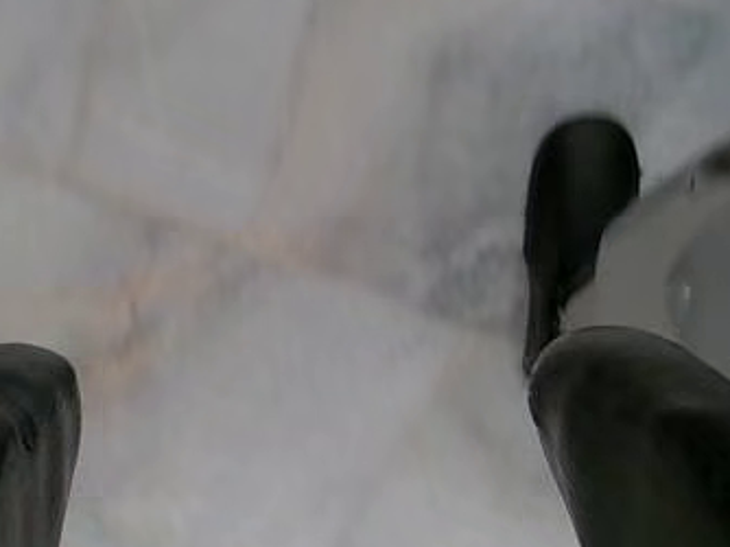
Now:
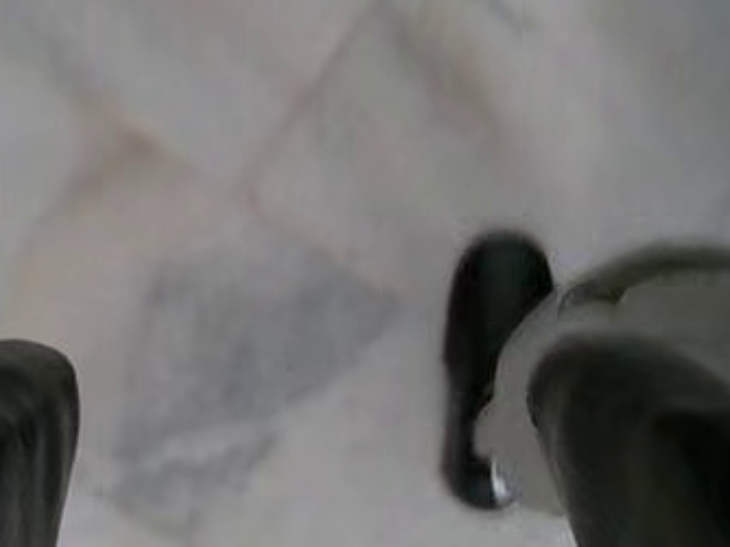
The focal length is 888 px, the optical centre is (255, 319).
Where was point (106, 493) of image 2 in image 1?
[421, 300]
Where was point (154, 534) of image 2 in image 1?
[478, 333]
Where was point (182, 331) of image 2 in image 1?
[475, 107]
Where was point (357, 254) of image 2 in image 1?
out of view
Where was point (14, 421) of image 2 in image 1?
on the gripper
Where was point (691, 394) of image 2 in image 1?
on the gripper
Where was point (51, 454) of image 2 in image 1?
on the gripper
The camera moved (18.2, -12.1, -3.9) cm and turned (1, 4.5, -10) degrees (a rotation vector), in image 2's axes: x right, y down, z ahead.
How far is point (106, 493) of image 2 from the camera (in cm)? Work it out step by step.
Match in image 1: (421, 300)
Lens distortion: small
With the camera's turn undone = (421, 300) rotated by (-1, -4.5, 10) degrees = (349, 338)
Parallax in x = 349 - 106 = 243 px
Pixels from centre = 349 - 255 = 94 px
Depth = (focal length · move right - pixels from centre · move ahead) / parallax = (888 · 18.2 - 94 · (-3.9)) / 243 = (16161.6 - (-366.6)) / 243 = 16528.2 / 243 = 68.0 cm
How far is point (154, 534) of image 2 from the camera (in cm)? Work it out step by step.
Match in image 1: (478, 333)
Lens distortion: small
With the camera's turn undone = (478, 333) rotated by (-1, -4.5, 10) degrees = (399, 380)
Parallax in x = 399 - 154 = 245 px
Pixels from centre = 399 - 255 = 144 px
Depth = (focal length · move right - pixels from centre · move ahead) / parallax = (888 · 18.2 - 144 · (-3.9)) / 245 = (16161.6 - (-561.6)) / 245 = 16723.2 / 245 = 68.3 cm
